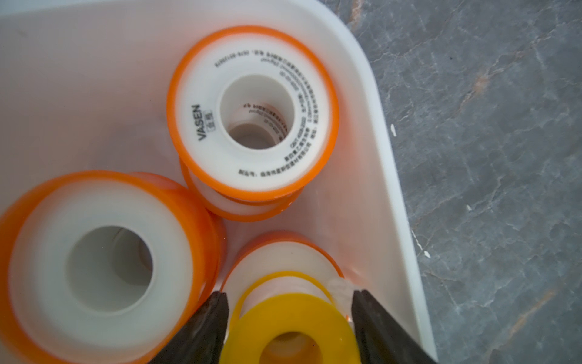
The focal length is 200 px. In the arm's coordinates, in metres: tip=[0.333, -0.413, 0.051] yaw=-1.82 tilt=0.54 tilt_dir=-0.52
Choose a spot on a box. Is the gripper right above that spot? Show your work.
Box: pixel (378, 126)
Going straight down, the gripper lands at: (289, 298)
Gap right in the image ≈ 0.031 m
Gap up in the image ≈ 0.070 m
Image right, in the arm's axes = (cos(yaw), sin(yaw)) = (cos(-1.82), sin(-1.82)) = (-0.247, -0.969)
Image up, in the arm's axes = (-sin(yaw), cos(yaw)) = (0.969, -0.247)
Move = gap right · image right + gap up · image up = 0.031 · (-0.247, -0.969) + 0.070 · (0.969, -0.247) = (0.060, -0.047) m
Goal = tip + move = (0.333, -0.413) + (0.060, -0.047) = (0.393, -0.460) m
Length of the move = √(0.060² + (-0.047)²) = 0.076 m
Lined up (within 0.02 m)? 0.076 ≥ 0.02, so no
